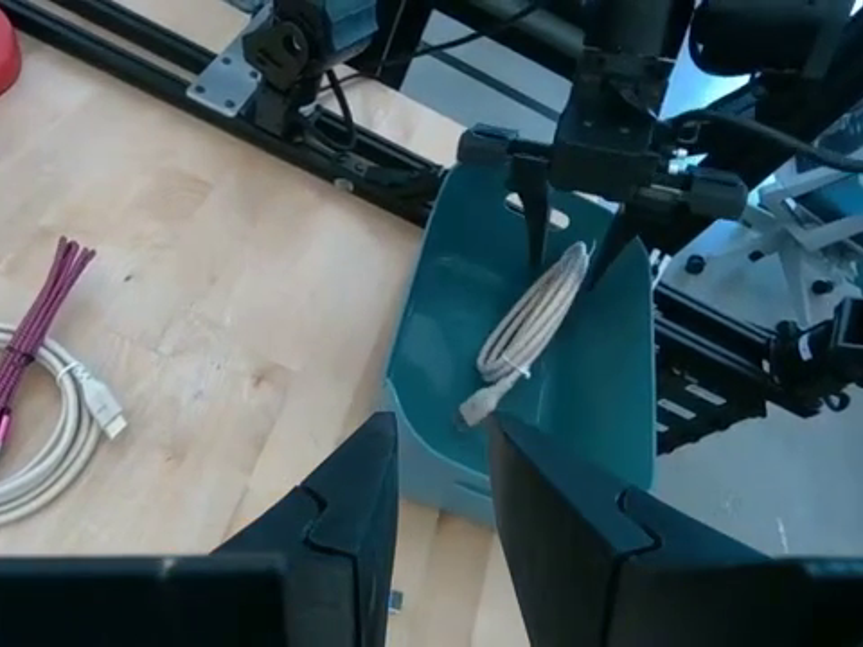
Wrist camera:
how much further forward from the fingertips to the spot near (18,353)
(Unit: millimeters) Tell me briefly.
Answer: Approx. 250 mm.
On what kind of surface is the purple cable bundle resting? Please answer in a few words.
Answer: A light wooden tabletop
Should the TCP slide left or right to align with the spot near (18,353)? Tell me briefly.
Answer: The spot near (18,353)? left.
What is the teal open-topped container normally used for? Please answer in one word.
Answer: Storage
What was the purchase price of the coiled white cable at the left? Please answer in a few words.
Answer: The photo cannot show that.
